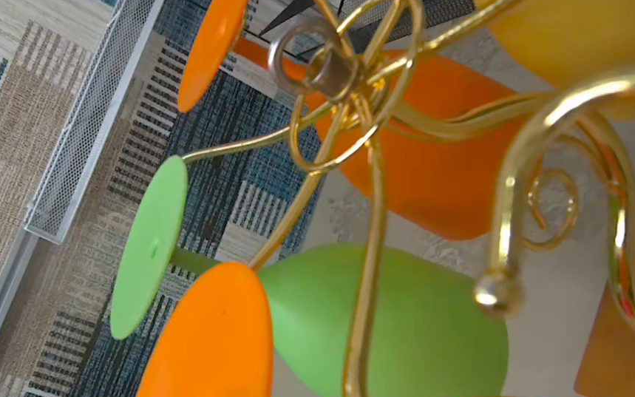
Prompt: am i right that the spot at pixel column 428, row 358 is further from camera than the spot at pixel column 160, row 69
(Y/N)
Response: N

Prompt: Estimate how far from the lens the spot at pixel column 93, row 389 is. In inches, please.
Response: 27.8 in

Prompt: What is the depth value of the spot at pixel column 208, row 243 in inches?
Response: 31.6 in

